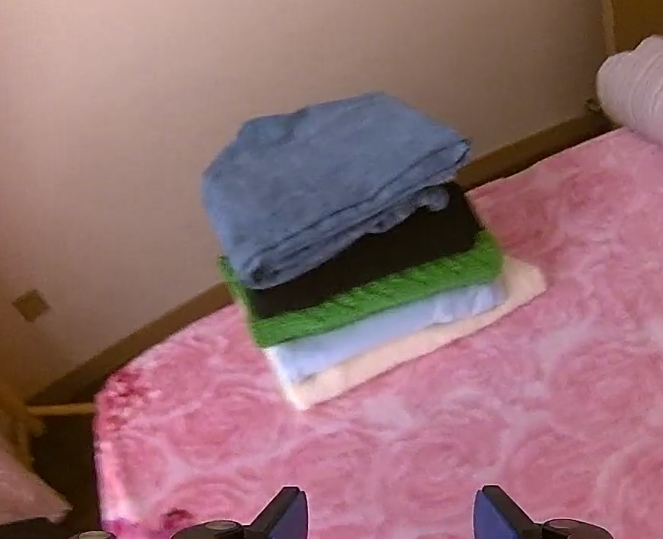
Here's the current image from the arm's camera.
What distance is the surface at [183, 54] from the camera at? 139.8 centimeters.
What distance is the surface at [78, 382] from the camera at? 172.4 centimeters.
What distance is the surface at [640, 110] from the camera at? 83.6 centimeters.
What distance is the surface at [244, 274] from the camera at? 53.2 centimeters.
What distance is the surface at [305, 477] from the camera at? 59.0 centimeters.
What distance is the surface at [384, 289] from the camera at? 61.6 centimeters.
